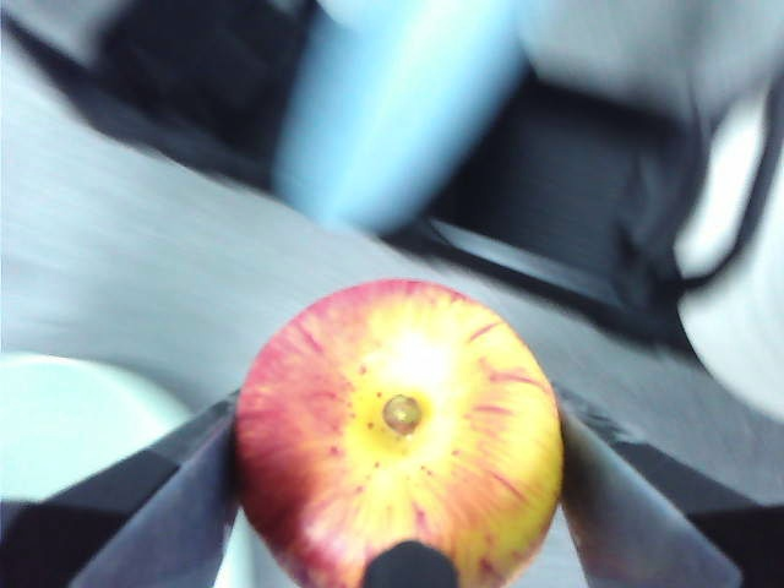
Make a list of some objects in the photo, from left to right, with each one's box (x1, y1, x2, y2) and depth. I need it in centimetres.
light blue object: [0, 353, 257, 588]; 24.2 cm
light blue object: [274, 0, 543, 232]; 15.1 cm

